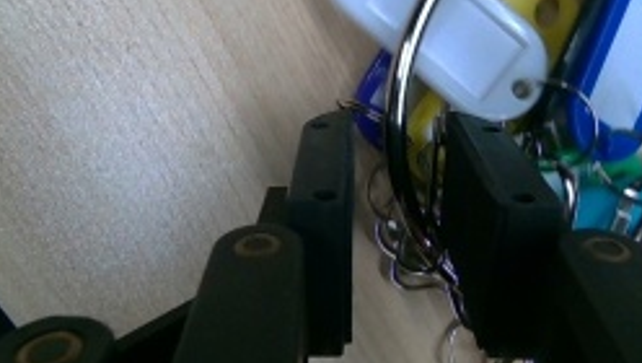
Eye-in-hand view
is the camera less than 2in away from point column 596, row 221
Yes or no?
no
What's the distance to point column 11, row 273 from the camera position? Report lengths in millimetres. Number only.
121
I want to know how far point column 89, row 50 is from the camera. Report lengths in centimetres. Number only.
11.0
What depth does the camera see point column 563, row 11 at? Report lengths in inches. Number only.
4.4
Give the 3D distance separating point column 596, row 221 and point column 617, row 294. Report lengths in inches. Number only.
1.9
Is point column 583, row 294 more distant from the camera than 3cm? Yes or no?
yes
